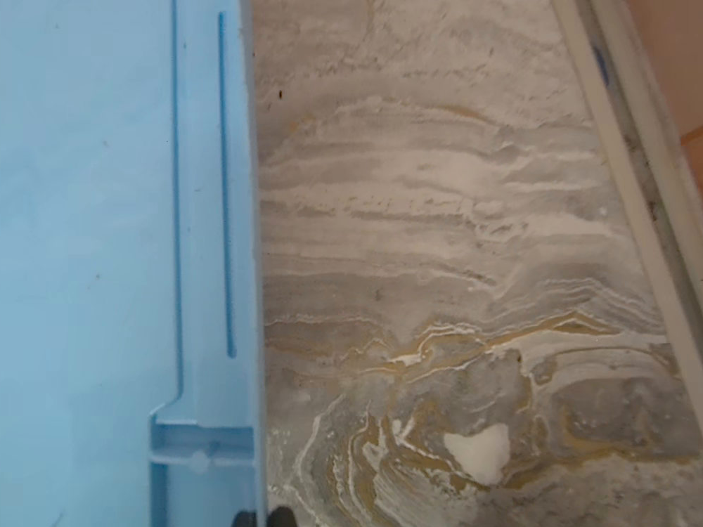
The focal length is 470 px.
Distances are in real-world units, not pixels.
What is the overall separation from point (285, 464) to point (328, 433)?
0.059 feet

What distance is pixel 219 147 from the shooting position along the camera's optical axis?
0.322 ft

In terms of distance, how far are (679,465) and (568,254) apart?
0.07 m

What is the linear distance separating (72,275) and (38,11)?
0.213 feet

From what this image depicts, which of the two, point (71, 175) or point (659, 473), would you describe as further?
point (659, 473)

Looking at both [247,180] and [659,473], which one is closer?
[247,180]

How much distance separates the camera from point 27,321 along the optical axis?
0.324ft

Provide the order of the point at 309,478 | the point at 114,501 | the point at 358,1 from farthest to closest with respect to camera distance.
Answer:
the point at 358,1 → the point at 309,478 → the point at 114,501

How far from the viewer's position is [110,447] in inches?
3.67

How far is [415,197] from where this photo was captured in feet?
0.59

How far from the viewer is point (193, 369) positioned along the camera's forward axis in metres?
0.09

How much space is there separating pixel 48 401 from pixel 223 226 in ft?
0.18

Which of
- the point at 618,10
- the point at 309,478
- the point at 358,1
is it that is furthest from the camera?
the point at 618,10

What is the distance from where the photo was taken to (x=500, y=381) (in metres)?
0.17

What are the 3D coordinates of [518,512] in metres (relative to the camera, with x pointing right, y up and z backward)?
(0.053, -0.077, -0.169)

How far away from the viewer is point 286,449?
0.534 ft

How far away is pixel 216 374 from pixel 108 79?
0.07 m

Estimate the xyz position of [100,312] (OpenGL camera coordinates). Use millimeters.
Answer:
(-56, -10, -97)

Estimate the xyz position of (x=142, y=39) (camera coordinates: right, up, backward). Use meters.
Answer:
(-0.049, 0.049, -0.103)

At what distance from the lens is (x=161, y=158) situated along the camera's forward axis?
99 millimetres

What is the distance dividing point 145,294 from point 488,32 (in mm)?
163

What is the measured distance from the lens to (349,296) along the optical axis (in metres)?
0.17

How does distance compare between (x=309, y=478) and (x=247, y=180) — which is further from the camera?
(x=309, y=478)
